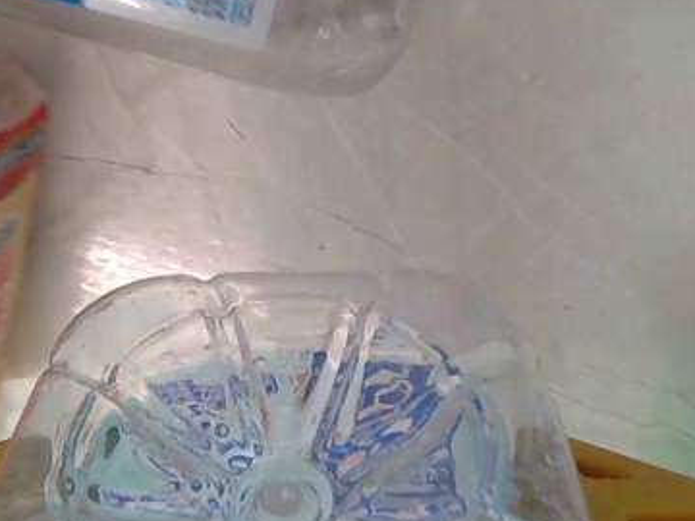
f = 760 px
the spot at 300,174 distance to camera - 17.0cm
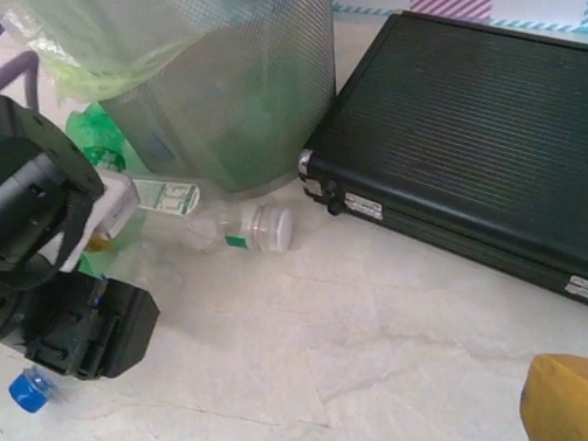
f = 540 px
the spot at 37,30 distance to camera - 32.0cm
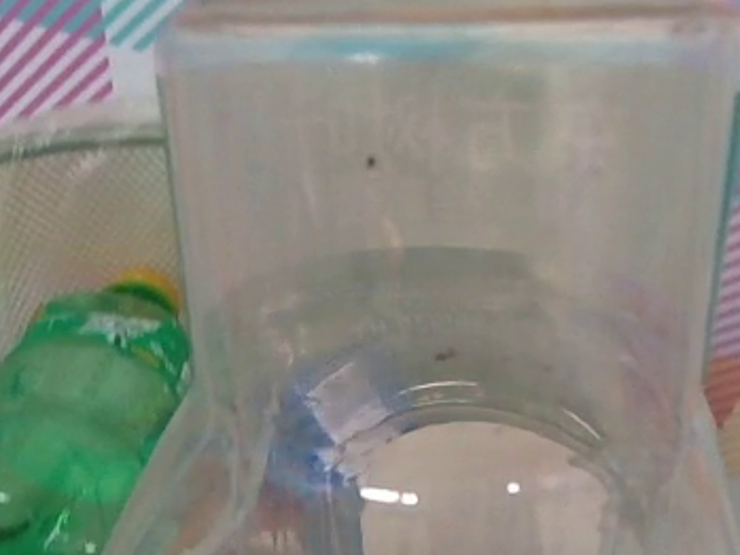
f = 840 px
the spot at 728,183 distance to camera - 36.1cm
